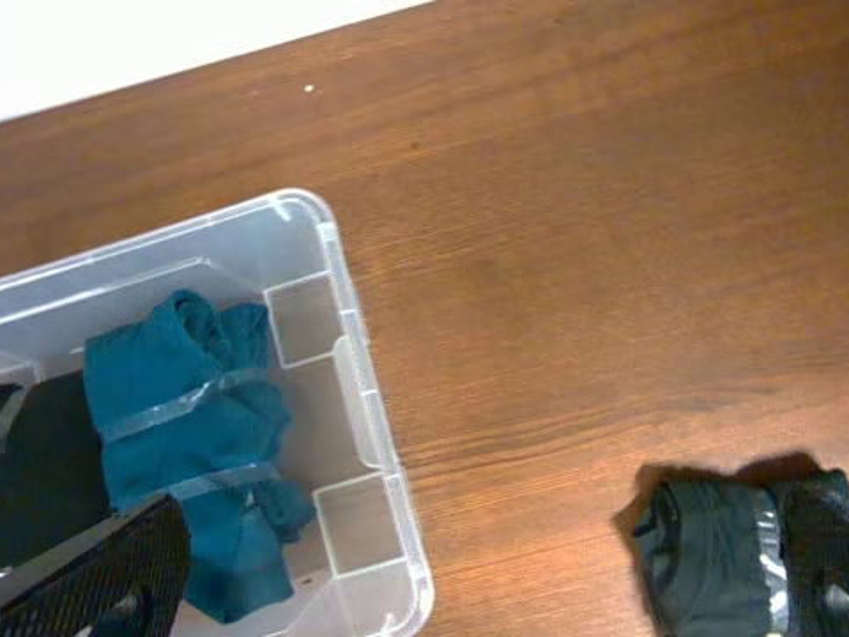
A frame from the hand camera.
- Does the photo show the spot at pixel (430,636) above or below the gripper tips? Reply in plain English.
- In the photo, the spot at pixel (430,636) is below the gripper tips.
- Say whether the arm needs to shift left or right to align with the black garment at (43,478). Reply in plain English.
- Left, that's it.
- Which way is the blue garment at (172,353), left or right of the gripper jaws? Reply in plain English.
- Should be left.
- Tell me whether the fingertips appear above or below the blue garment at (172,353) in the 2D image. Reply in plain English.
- The fingertips appear below the blue garment at (172,353) in the 2D image.
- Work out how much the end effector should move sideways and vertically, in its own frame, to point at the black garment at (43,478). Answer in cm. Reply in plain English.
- The gripper should go 30.5cm left and 20.8cm down.
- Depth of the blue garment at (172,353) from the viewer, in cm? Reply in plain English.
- The blue garment at (172,353) sits about 40.2cm away.
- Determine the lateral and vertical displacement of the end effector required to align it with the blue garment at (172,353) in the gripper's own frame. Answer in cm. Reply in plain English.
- Shift 20.5cm left and 11.9cm down.
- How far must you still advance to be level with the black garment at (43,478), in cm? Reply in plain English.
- Roughly 25.3cm.
